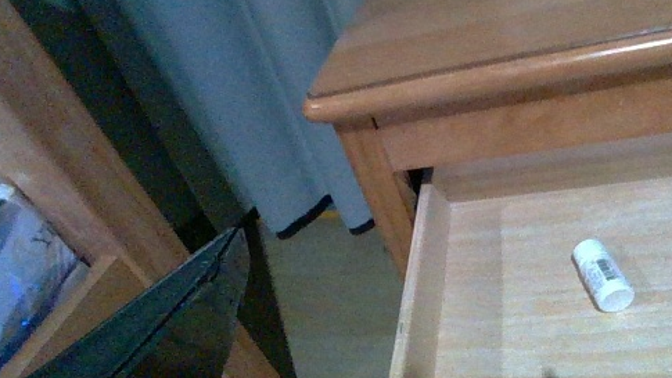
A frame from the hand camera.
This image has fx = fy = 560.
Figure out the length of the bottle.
My estimate is 67 millimeters.
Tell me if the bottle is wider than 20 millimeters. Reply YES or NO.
YES
